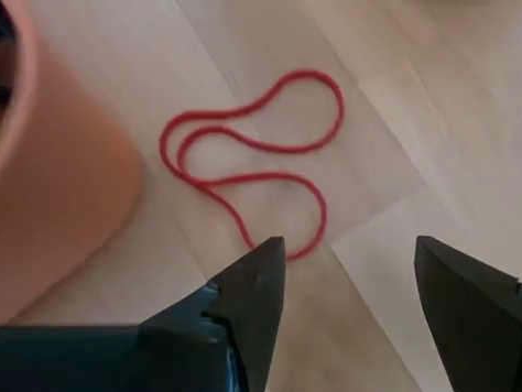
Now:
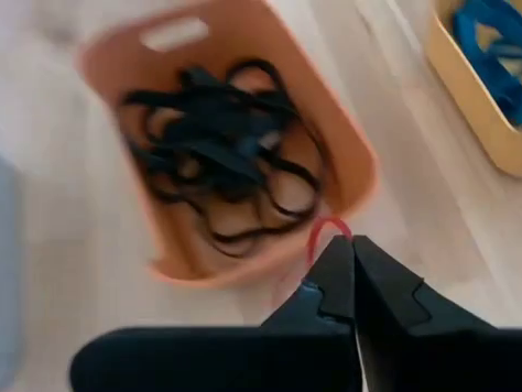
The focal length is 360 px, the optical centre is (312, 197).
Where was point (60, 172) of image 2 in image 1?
out of view
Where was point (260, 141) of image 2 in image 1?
out of view
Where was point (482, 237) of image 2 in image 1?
[400, 121]
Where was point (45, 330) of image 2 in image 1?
out of view
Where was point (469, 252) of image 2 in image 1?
[380, 156]
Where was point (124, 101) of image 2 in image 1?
out of view
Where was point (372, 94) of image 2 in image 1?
out of view
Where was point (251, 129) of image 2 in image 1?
out of view
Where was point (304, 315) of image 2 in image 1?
on the gripper
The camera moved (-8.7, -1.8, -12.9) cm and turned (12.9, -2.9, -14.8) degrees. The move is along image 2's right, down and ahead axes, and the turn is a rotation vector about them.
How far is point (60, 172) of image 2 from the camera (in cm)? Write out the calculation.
In image 1: out of view, so can't triangulate
Depth by eye ≈ 29.0 cm
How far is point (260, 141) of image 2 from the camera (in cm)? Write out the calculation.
In image 1: out of view, so can't triangulate
Depth by eye ≈ 26.6 cm
